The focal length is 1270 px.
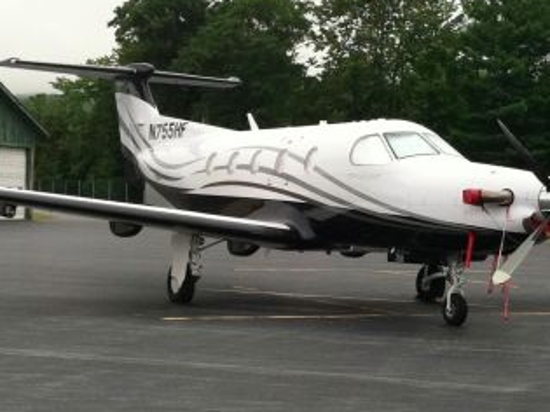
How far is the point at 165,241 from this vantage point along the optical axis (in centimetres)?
4762

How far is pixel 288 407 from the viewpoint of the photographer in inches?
442

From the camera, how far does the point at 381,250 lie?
1996 cm

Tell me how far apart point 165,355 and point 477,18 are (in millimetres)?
62763

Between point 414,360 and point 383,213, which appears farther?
point 383,213

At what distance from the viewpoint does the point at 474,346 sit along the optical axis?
16.1 metres

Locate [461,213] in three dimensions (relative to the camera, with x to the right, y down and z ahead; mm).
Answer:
(2625, 111, 17853)

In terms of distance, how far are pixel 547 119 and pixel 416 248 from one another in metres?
54.7

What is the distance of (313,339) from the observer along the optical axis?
16634mm

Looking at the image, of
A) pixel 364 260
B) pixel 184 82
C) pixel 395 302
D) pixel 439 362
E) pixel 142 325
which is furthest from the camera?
pixel 364 260

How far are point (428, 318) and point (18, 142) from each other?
5002 centimetres

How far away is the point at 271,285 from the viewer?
1014 inches

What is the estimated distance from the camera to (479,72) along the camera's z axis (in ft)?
244

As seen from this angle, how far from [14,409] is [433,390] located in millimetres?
4062

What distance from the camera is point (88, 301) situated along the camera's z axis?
21863mm

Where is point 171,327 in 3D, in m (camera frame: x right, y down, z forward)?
(-1.45, 1.71, 17.91)

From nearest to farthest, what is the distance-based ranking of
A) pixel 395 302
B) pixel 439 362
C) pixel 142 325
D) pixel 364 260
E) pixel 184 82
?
1. pixel 439 362
2. pixel 142 325
3. pixel 395 302
4. pixel 184 82
5. pixel 364 260

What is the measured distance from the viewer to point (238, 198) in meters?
21.7

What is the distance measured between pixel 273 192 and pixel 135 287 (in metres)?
5.54

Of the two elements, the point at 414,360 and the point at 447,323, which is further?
the point at 447,323

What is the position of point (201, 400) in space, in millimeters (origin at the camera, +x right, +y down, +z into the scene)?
(-664, 1764, 11533)

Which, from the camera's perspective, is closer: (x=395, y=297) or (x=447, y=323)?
(x=447, y=323)

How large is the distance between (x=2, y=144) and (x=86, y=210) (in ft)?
154
